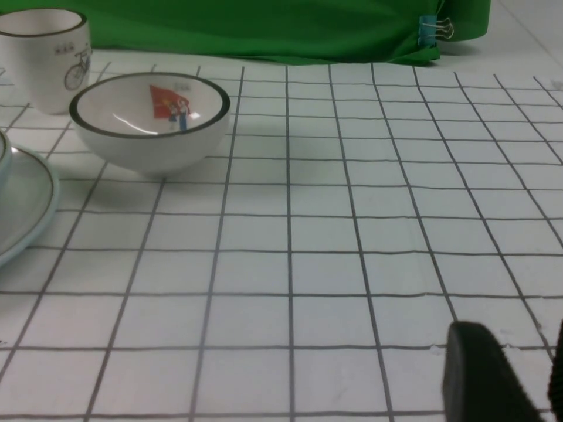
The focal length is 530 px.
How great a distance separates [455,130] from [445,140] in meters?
0.026

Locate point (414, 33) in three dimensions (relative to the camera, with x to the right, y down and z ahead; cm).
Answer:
(16.5, -22.1, 65.6)

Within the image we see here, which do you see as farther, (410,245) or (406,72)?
(406,72)

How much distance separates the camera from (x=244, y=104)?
1.807ft

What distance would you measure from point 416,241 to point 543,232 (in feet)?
0.344

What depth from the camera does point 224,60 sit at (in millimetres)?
646

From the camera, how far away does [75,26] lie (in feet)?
1.576

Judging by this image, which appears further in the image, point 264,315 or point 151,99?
point 151,99

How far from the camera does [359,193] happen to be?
0.428 meters

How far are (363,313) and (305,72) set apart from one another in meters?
0.381

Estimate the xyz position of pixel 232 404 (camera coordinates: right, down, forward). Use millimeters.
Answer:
(-24, 97, 268)

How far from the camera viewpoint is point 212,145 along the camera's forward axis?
1.340ft

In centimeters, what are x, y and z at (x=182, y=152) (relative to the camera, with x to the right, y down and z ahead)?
(-7.1, -4.2, 39.2)

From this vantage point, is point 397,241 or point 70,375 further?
point 397,241

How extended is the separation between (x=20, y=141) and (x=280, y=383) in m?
0.329

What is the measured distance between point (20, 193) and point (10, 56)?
16.2cm

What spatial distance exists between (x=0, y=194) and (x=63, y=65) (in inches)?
7.08

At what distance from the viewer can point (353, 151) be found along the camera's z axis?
484mm

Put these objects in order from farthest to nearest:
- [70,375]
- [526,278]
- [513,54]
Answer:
[513,54] → [526,278] → [70,375]

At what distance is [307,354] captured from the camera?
11.62 inches

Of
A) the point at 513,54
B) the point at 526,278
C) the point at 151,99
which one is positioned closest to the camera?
the point at 526,278

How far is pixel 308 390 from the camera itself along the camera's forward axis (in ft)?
0.907

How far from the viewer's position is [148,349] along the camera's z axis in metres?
0.292
